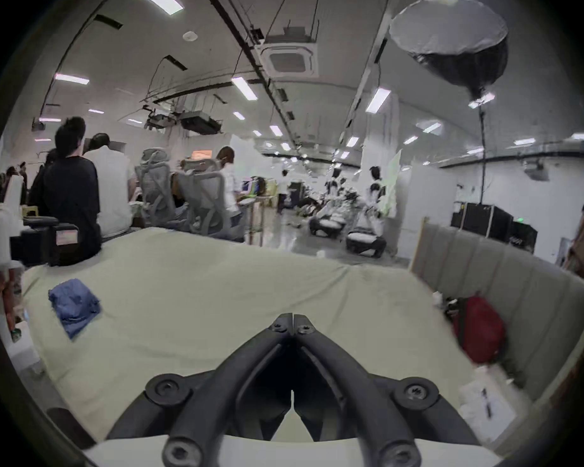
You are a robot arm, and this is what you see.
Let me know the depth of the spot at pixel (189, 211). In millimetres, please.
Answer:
1406 mm.
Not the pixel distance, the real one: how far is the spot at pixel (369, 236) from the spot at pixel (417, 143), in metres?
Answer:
5.00 m.
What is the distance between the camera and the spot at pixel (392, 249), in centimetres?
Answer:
301 cm.
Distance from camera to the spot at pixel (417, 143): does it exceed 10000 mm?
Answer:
No.
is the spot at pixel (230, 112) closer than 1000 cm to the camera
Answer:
Yes.
